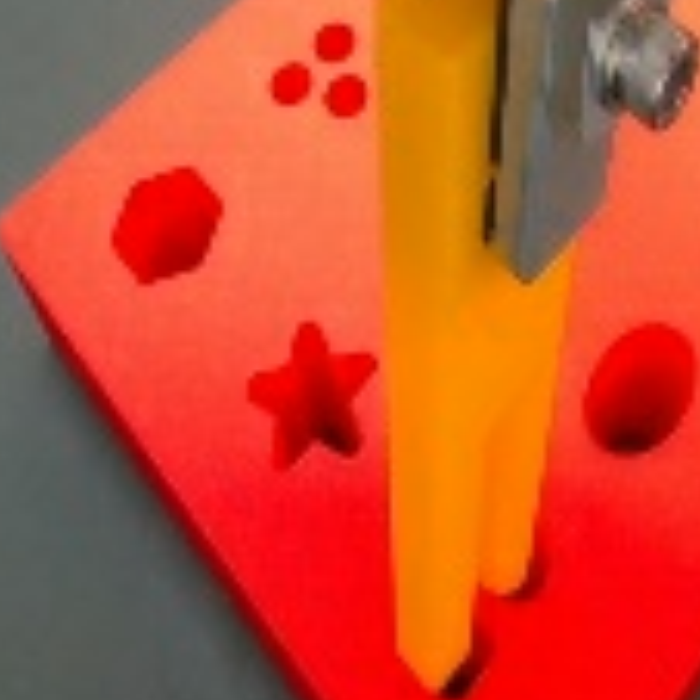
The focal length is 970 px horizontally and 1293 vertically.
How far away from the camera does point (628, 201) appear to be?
0.975 feet

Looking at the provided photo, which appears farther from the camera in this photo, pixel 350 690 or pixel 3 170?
pixel 3 170

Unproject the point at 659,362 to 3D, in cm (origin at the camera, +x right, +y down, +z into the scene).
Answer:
(9.4, 0.3, 28.7)

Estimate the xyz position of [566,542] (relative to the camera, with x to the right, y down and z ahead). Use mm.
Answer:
(58, 38, 255)

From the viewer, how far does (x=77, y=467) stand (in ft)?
1.11

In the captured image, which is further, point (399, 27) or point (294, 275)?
point (294, 275)

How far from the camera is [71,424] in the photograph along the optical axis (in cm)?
34.7

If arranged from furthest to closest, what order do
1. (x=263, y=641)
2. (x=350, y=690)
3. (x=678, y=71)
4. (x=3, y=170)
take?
(x=3, y=170) → (x=263, y=641) → (x=350, y=690) → (x=678, y=71)

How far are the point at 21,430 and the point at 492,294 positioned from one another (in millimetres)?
239

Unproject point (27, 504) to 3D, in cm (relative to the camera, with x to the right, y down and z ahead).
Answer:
(-10.8, 3.9, 33.6)

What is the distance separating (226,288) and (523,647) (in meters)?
0.12

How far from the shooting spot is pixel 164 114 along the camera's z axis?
33.3 centimetres

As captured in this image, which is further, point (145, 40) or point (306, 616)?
point (145, 40)

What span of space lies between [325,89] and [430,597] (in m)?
0.17

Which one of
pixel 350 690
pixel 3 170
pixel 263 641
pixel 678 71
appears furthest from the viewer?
pixel 3 170

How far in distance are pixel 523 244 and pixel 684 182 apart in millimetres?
190

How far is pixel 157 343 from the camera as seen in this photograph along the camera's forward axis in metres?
0.30

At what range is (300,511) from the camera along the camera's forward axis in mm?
268

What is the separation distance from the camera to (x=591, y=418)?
285 mm

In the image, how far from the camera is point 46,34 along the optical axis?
43.0 centimetres

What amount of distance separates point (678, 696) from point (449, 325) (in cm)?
13.0

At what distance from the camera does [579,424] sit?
268 mm

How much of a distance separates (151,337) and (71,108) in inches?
5.70
